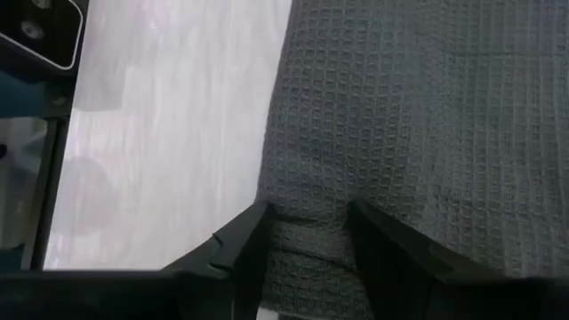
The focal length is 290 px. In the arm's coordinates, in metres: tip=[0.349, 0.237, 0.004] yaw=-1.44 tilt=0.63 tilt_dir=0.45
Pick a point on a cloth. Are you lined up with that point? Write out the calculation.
Cloth: at (307, 218)
Going straight down, the gripper lands at: (312, 210)
Gap right in the image ≈ -0.003 m
Gap up in the image ≈ -0.004 m
Image right, in the arm's axes = (cos(yaw), sin(yaw)) = (cos(-1.44), sin(-1.44)) = (0.130, -0.991)
Image up, in the arm's axes = (-sin(yaw), cos(yaw)) = (0.991, 0.130)
Move = gap right × image right + gap up × image up = -0.003 × (0.130, -0.991) + (-0.004) × (0.991, 0.130) = (-0.004, 0.002) m
Goal = tip + move = (0.349, 0.237) + (-0.004, 0.002) = (0.345, 0.239) m
Length of the move = √((-0.004)² + 0.002²) = 0.004 m
Lined up (within 0.02 m)? 0.004 < 0.02, so yes
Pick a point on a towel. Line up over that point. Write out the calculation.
Towel: at (418, 116)
Going straight down, the gripper lands at: (312, 210)
Gap right in the image ≈ 0.041 m
Gap up in the image ≈ 0.034 m
Image right, in the arm's axes = (cos(yaw), sin(yaw)) = (cos(-1.44), sin(-1.44)) = (0.130, -0.991)
Image up, in the arm's axes = (-sin(yaw), cos(yaw)) = (0.991, 0.130)
Move = gap right × image right + gap up × image up = 0.041 × (0.130, -0.991) + 0.034 × (0.991, 0.130) = (0.039, -0.036) m
Goal = tip + move = (0.349, 0.237) + (0.039, -0.036) = (0.388, 0.201) m
Length of the move = √(0.039² + (-0.036)²) = 0.053 m
Lined up already (within 0.02 m)? 0.053 ≥ 0.02, so no
